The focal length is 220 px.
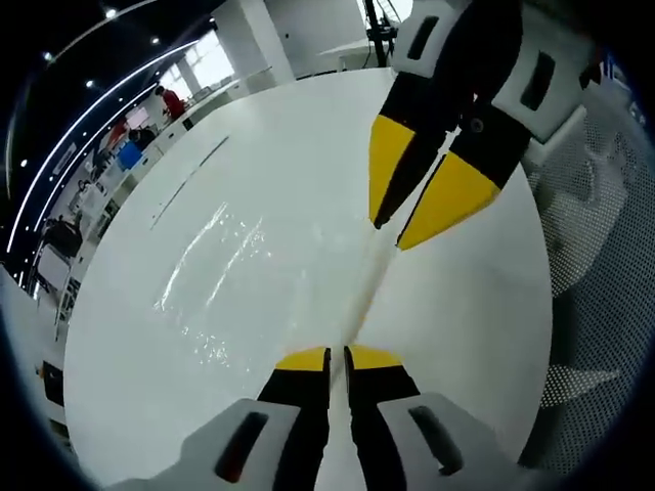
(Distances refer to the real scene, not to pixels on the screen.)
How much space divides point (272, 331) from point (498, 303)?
17.6cm

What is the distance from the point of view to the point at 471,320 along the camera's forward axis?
0.12 meters

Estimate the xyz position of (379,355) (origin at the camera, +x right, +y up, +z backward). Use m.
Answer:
(0.022, -0.050, -0.093)

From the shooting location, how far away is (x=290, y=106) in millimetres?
459

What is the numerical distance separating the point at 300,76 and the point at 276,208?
17.192 feet

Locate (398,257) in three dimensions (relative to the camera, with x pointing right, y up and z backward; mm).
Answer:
(52, -7, -167)

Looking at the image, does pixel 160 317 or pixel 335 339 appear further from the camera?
pixel 160 317

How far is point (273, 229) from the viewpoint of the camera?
0.22 meters

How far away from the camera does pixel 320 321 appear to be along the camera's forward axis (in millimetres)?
156

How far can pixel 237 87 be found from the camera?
2149mm

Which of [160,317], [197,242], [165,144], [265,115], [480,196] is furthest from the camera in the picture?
[165,144]

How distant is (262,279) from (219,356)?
8.4 centimetres

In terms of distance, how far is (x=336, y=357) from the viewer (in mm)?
138

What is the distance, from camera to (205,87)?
3.05 m

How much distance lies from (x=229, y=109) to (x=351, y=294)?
939 mm

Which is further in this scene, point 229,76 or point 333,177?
point 229,76

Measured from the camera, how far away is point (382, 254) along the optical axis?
17.3 cm

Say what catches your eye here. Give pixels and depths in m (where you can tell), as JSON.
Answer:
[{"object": "grey mesh chair", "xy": [598, 297]}, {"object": "white table", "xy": [481, 308], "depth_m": 0.126}, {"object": "clear plastic zip bag", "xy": [220, 270]}]
